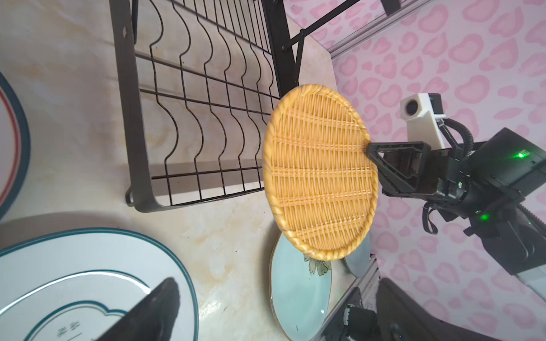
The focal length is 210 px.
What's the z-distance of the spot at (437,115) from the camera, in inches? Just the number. 11.5
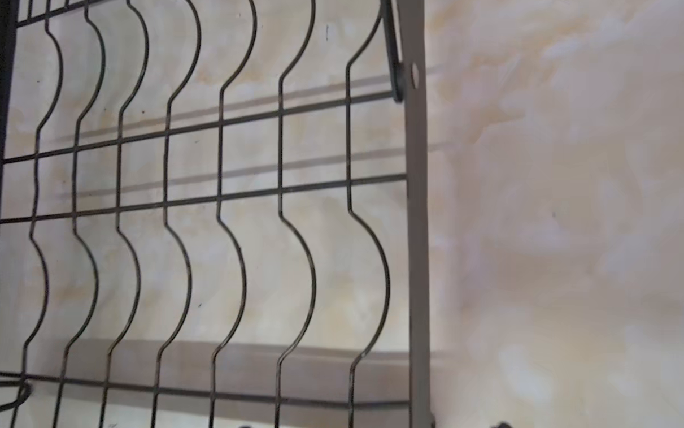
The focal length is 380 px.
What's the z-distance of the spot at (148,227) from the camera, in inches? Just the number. 9.2
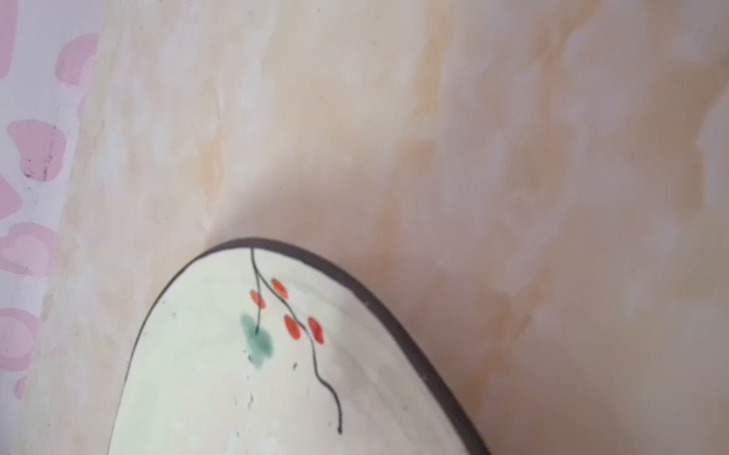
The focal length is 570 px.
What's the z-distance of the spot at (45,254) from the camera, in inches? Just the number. 15.5
